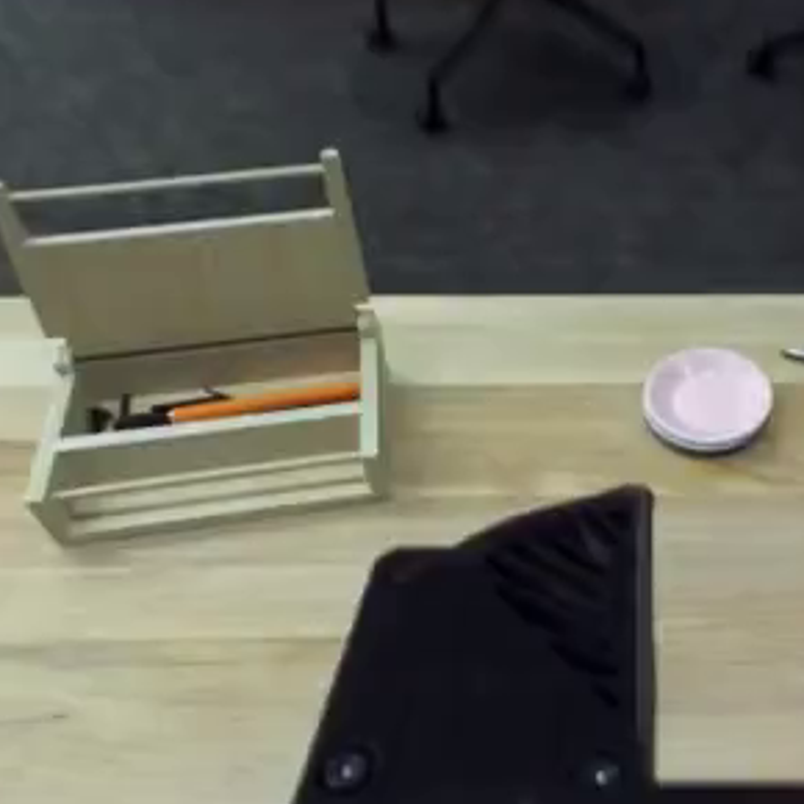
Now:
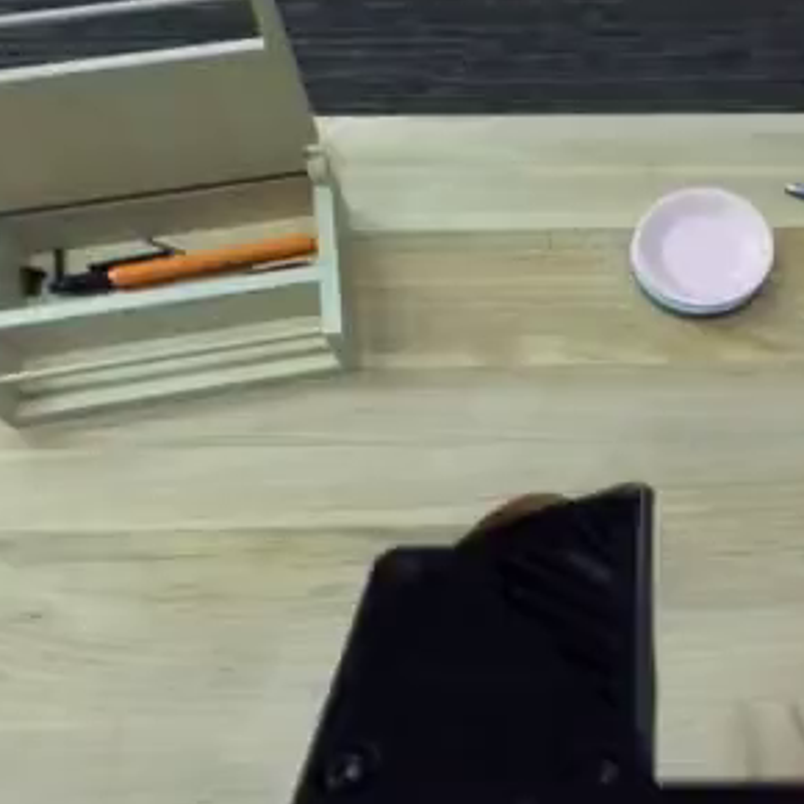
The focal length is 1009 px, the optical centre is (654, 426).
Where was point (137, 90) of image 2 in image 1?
[219, 248]
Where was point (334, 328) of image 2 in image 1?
[370, 453]
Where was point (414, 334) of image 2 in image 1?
[442, 469]
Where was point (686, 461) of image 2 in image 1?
[693, 579]
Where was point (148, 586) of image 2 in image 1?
[172, 689]
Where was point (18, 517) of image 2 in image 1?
[55, 625]
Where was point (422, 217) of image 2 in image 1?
[455, 374]
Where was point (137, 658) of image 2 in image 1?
[153, 757]
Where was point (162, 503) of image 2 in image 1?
[194, 614]
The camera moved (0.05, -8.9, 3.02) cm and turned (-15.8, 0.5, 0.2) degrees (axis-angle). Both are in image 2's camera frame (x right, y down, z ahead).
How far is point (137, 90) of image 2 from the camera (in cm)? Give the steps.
In image 1: (219, 248)
Lens distortion: small
Without the rotation = (219, 248) rotated by (15.8, -0.5, -0.2) degrees = (166, -62)
Shift in y = -62 - 90 = -152 px
Pixels from centre = -62 - 426 = -488 px
Depth = (focal length * move down - pixels from centre * move ahead) / shift = (1009 * (-8.9) - (-488) * 3.02) / (-152) = (-8980.1 - (-1473.76)) / (-152) = -7506.34 / (-152) = 49.4 cm
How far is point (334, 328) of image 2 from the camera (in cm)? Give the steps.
In image 1: (370, 453)
Lens distortion: small
Without the rotation = (370, 453) rotated by (15.8, -0.5, -0.2) degrees = (351, 170)
Shift in y = 170 - 328 = -158 px
Pixels from centre = 170 - 426 = -256 px
Depth = (focal length * move down - pixels from centre * move ahead) / shift = (1009 * (-8.9) - (-256) * 3.02) / (-158) = (-8980.1 - (-773.12)) / (-158) = -8206.98 / (-158) = 51.9 cm
